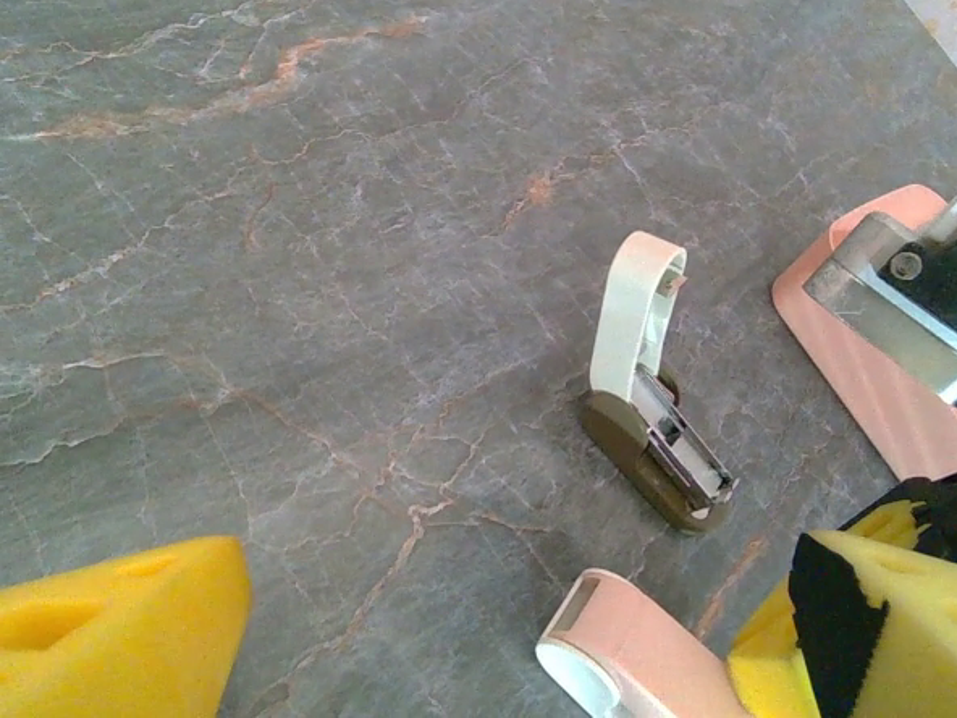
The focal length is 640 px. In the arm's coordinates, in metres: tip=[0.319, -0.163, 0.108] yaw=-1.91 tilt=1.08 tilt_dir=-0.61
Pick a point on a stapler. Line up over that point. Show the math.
Stapler: pixel (628, 427)
Going straight down, the gripper lands at: (358, 637)
Error right in the picture ~ 0.078 m
Error up in the picture ~ 0.066 m
Picture right, in the arm's axes = (cos(yaw), sin(yaw)) = (cos(-1.91), sin(-1.91)) = (-0.333, -0.943)
Picture up, in the arm's axes = (-sin(yaw), cos(yaw)) = (0.943, -0.333)
Move = error right * picture right + error up * picture up = 0.078 * (-0.333, -0.943) + 0.066 * (0.943, -0.333) = (0.036, -0.096) m
Goal = tip + move = (0.319, -0.163) + (0.036, -0.096) = (0.355, -0.259) m
Length of the move = sqrt(0.036**2 + (-0.096)**2) = 0.103 m
Lined up to begin with (within 0.02 m)? 0.103 >= 0.02, so no
